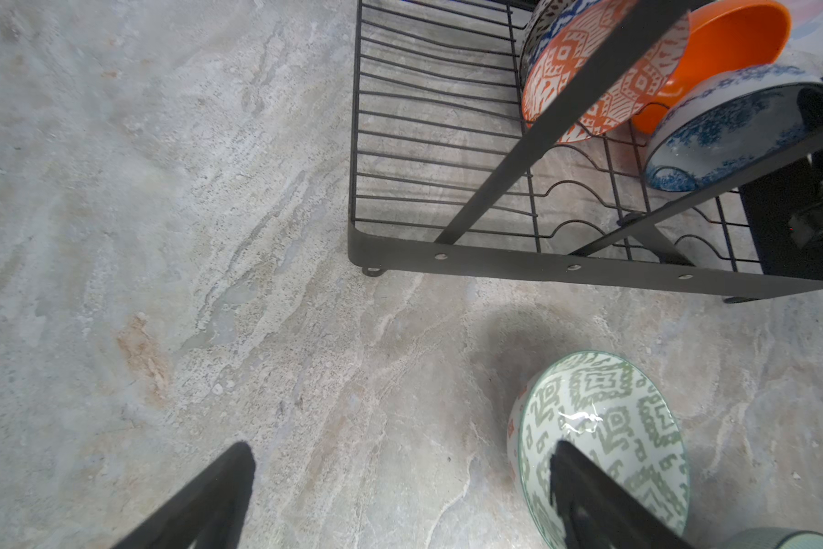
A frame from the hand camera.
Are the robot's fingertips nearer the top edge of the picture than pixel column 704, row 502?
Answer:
yes
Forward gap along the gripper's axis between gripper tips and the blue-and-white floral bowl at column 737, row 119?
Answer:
approx. 9.9 inches
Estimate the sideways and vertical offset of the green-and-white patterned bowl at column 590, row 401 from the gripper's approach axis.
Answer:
right by 5.5 inches, down by 3.6 inches
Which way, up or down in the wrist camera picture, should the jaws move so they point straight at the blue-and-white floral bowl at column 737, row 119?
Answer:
up
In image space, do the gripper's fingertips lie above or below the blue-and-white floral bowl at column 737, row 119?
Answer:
below
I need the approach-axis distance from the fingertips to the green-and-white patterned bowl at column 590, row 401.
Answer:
approx. 4.1 inches
